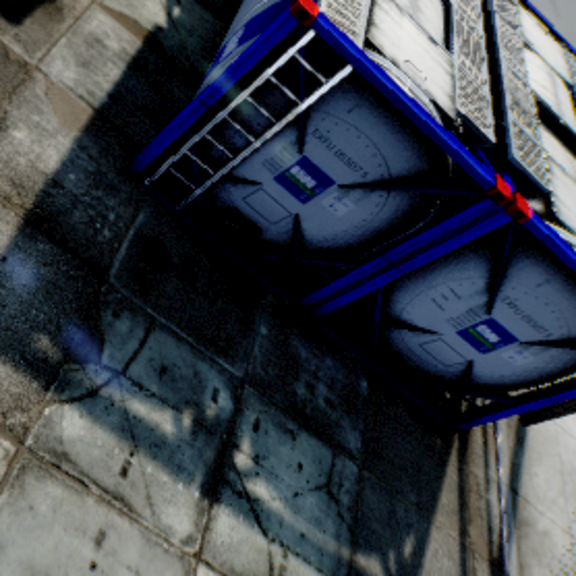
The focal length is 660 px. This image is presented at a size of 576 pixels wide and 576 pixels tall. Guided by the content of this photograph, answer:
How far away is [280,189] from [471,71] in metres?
2.90

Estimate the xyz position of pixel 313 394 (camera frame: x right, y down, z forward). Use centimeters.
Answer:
(26, 125, 847)

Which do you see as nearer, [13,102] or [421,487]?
[13,102]

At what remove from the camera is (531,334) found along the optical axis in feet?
28.0

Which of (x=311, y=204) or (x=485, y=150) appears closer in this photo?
(x=311, y=204)

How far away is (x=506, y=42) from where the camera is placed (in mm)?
10067

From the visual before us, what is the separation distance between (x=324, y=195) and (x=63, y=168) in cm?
293

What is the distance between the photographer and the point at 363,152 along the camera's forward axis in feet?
23.0

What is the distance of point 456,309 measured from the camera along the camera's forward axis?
8.43 meters

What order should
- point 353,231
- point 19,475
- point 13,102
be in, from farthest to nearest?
point 353,231
point 13,102
point 19,475

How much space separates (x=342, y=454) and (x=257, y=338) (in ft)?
5.51

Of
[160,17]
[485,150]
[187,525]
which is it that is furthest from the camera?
[160,17]

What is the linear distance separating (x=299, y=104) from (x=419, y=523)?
5.34 m

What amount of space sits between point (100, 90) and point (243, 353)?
3.72 metres

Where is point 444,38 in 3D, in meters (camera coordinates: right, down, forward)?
(1.97, -3.22, 8.63)

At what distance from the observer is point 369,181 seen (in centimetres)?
727

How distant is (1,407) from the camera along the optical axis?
5521 mm

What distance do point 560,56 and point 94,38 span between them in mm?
8053

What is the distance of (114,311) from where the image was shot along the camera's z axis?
6779mm

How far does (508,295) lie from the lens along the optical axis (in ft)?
26.8

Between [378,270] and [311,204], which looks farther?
[378,270]

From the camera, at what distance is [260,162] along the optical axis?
23.8ft

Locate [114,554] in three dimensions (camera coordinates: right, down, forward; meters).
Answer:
(-1.50, 2.25, 5.81)
